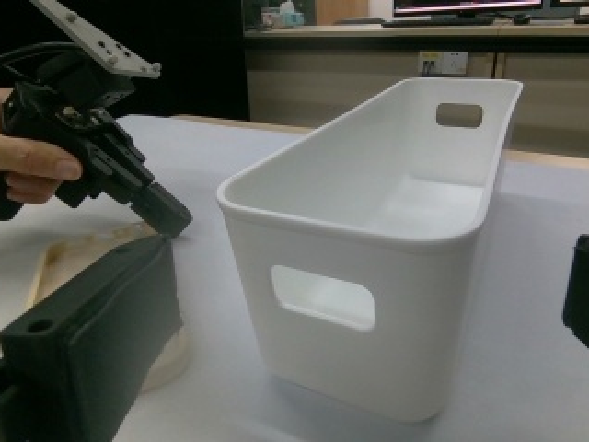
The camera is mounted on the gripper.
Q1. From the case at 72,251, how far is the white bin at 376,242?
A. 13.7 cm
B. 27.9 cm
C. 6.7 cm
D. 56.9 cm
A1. B.

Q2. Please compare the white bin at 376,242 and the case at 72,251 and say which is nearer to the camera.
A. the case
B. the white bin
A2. B.

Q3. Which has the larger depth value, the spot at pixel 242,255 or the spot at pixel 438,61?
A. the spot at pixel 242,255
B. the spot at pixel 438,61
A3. B.

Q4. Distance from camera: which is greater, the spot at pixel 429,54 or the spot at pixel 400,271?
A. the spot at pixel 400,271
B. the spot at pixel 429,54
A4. B.

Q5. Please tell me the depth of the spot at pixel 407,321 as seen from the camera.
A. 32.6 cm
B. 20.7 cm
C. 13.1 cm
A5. C.

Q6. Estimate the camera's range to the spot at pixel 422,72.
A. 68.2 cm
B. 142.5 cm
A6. B.

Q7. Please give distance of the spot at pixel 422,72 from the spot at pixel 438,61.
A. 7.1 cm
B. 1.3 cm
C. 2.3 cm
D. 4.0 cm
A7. A.

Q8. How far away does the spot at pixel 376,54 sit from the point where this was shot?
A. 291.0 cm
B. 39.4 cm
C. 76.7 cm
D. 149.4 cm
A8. D.

